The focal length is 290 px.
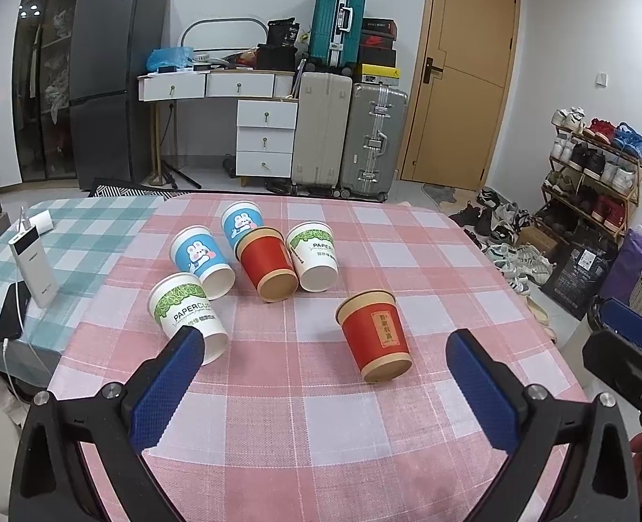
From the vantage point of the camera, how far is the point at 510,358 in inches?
12.99

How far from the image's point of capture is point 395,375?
0.948 ft

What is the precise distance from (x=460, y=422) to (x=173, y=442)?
0.289 m

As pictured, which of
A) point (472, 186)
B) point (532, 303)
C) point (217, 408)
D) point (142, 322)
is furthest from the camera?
point (472, 186)

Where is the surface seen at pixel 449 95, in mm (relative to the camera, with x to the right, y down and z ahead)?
(1098, -1398, 2016)

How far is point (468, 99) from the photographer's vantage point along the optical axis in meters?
2.046

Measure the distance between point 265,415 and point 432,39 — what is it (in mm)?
2593

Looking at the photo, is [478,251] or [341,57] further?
[341,57]

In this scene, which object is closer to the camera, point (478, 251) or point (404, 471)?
point (404, 471)

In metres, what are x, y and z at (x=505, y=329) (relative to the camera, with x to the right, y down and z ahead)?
(0.284, 0.109, 0.378)

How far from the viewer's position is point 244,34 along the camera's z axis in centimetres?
150.7

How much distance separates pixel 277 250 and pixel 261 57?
61.22 inches

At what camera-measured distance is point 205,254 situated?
34.9 cm

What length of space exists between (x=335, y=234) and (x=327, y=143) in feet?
4.235

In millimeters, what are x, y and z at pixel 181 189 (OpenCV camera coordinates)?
(-904, -455, 1691)

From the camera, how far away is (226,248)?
1.527 ft

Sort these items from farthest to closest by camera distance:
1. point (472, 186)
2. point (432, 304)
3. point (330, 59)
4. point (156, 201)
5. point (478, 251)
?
point (472, 186), point (330, 59), point (156, 201), point (478, 251), point (432, 304)

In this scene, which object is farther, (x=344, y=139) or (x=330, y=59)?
(x=344, y=139)

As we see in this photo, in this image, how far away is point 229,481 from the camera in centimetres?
18.8

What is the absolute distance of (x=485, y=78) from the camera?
1935 mm

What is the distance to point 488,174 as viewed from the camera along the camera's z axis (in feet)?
8.241

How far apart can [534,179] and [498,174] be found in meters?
0.496

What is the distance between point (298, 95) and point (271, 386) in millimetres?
1619
